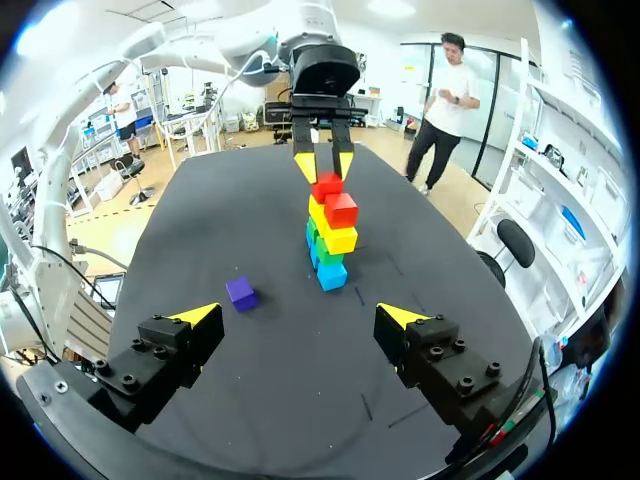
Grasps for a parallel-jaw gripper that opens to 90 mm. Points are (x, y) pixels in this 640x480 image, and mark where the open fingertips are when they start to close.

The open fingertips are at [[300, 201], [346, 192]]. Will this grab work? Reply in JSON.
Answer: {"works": true}

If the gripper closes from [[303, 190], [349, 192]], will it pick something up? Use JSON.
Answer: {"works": true}

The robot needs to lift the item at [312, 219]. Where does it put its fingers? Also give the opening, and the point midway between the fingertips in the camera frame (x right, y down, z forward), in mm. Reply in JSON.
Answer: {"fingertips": [[304, 209], [359, 202]], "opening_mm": 72, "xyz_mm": [33, -33, 253]}

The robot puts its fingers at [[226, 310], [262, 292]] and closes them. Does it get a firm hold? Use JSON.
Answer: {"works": true}

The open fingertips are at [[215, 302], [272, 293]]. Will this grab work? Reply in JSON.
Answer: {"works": true}

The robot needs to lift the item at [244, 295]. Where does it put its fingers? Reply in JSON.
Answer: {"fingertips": [[225, 304], [260, 290]]}

